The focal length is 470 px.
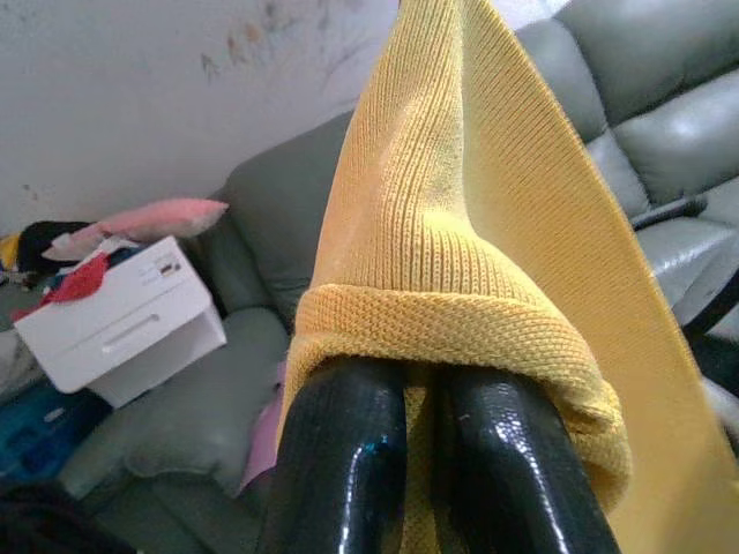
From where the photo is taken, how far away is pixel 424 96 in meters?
0.098

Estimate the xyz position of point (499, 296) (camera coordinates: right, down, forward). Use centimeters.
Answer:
(1.9, 0.3, 6.9)

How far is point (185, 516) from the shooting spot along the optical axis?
3.063 ft

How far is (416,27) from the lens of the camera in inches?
4.11

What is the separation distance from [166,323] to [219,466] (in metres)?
0.354

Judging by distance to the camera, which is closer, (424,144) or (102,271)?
(424,144)

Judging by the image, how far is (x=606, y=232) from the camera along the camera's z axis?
12.1 centimetres

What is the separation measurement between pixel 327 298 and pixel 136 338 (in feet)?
3.574

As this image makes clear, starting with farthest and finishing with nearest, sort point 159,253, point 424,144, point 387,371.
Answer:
point 159,253 → point 424,144 → point 387,371

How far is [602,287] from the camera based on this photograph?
123 millimetres

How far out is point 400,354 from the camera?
6.5 cm

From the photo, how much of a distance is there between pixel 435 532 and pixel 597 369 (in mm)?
34

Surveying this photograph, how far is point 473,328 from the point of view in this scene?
0.064m

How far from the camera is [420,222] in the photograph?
7.7cm

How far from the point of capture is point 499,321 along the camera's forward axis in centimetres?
6.5

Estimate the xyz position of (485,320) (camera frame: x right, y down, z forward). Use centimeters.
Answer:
(1.6, 0.6, 6.4)

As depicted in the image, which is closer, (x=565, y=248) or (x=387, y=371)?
(x=387, y=371)

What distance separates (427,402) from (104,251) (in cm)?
125.0

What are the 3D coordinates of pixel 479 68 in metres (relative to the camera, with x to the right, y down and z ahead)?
(0.026, -0.050, 0.113)

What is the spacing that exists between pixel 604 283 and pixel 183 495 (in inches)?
38.92

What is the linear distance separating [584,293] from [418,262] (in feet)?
0.232

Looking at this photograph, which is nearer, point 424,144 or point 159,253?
point 424,144

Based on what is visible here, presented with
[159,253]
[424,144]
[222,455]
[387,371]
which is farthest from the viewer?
[159,253]
